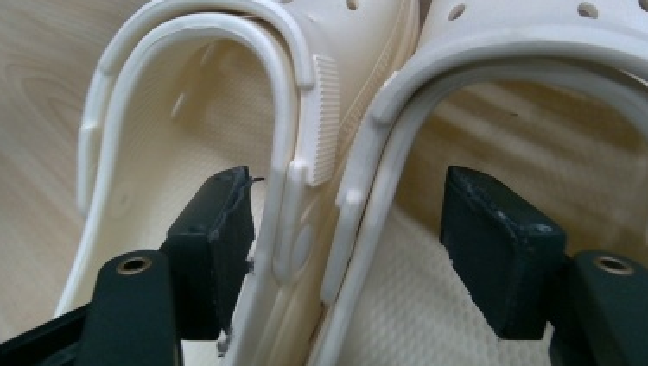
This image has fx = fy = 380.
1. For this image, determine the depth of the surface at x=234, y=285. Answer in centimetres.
roughly 8.1 centimetres
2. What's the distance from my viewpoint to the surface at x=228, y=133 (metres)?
roughly 0.212 metres
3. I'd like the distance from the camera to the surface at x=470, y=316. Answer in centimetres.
roughly 15.2 centimetres
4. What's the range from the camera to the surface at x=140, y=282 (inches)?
roughly 2.5 inches
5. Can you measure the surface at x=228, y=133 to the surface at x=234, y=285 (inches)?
roughly 5.7 inches
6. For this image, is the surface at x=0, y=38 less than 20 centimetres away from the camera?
no
